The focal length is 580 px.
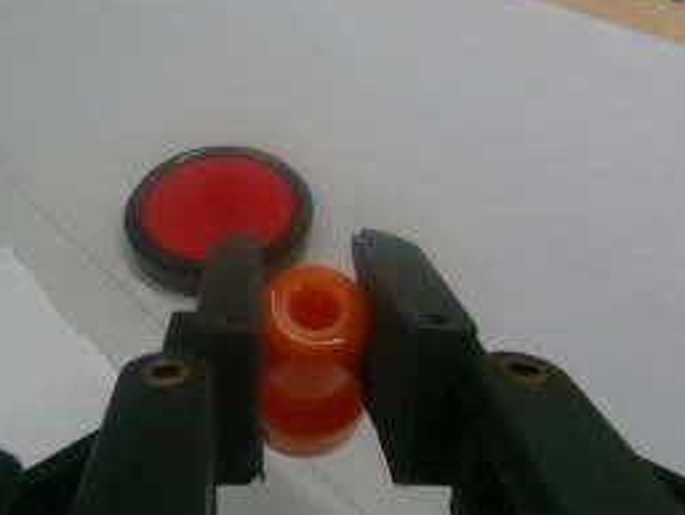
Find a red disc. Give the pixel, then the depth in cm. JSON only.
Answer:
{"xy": [217, 212], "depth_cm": 20.6}

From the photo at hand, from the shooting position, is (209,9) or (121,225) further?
(209,9)

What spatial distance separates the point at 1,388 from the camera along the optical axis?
166 millimetres

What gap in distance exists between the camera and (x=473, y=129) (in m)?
0.268

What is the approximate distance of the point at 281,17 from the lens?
333 mm

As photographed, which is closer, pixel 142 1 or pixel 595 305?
pixel 595 305

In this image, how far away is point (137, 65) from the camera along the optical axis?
29.2 cm

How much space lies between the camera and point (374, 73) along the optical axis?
0.296 meters

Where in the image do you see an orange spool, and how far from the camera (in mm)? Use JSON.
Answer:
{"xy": [313, 358], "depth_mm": 88}

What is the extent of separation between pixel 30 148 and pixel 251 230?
122mm

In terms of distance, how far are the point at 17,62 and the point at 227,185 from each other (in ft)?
0.558

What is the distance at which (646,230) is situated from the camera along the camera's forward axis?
0.757 feet

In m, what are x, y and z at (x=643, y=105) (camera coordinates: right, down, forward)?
(0.137, -0.070, 0.287)

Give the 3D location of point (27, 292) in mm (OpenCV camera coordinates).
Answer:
(-111, 12, 191)

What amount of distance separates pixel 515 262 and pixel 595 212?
0.146 feet

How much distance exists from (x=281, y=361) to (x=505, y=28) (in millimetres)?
299

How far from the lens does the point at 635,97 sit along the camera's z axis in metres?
0.291

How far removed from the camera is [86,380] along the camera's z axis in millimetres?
171
